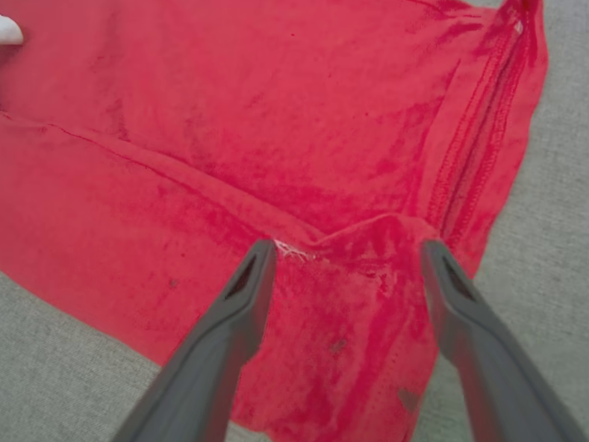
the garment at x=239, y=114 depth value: 19.3 cm.
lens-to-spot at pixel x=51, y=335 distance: 17.6 cm.
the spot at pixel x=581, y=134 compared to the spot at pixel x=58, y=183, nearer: The spot at pixel x=581, y=134.
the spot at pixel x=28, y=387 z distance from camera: 17.1 cm.
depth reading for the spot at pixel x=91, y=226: 18.3 cm.
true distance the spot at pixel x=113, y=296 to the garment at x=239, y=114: 10.4 cm.
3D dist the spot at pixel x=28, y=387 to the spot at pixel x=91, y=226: 7.6 cm.
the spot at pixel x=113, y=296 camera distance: 16.9 cm.
